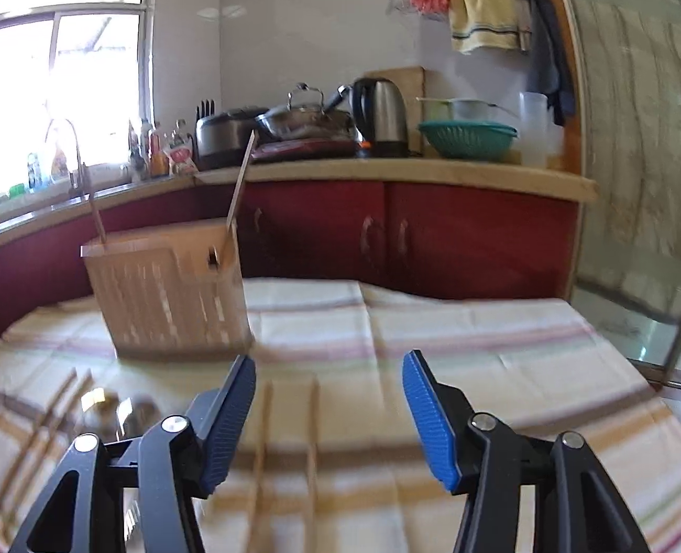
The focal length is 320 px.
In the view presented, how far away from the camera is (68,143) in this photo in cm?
97.0

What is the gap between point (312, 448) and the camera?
23.0 cm

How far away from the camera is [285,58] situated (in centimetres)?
128.0

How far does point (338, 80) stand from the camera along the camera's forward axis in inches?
46.80

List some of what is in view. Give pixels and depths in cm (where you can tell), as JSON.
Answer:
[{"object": "pale slotted utensil basket", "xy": [168, 300], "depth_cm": 29.9}, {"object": "counter", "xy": [390, 169], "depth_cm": 61.2}, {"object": "glass sliding door", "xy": [640, 184]}]

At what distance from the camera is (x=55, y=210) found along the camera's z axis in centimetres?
60.7

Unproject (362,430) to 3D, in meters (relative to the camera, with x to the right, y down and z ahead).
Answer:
(0.019, 0.128, 0.245)

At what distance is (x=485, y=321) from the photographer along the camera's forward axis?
15.66 inches

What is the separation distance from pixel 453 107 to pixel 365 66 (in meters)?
0.502

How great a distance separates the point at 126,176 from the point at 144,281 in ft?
4.165

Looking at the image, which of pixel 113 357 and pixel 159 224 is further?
pixel 159 224

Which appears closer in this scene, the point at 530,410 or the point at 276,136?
the point at 530,410

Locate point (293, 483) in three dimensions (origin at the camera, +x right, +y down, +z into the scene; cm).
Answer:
(-3.3, 15.1, 19.8)

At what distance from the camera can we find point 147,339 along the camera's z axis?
317 millimetres

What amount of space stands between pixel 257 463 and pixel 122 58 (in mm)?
1939

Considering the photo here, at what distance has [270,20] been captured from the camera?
1.232 metres

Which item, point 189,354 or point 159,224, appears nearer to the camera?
point 189,354

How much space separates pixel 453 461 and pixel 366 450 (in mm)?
184
